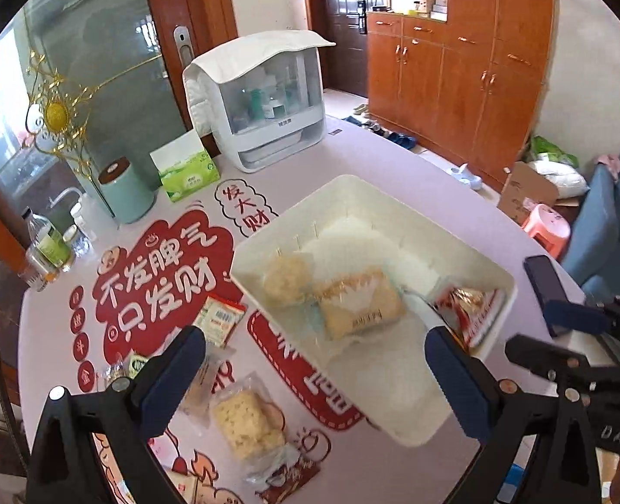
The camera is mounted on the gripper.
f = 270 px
The spot at 363,463 appears at a camera distance of 23.5 centimeters.
Measured from the camera, the closer of the spot at 278,150 and the spot at 284,97 is the spot at 284,97.
Between the spot at 297,154 and the spot at 418,197, the object deeper in the scene is the spot at 297,154.
Measured in 3D, the distance from the spot at 278,150 to the spot at 297,154 is 5.4 centimeters.
The spot at 284,97 and the spot at 328,247 are 34.5 centimeters apart.
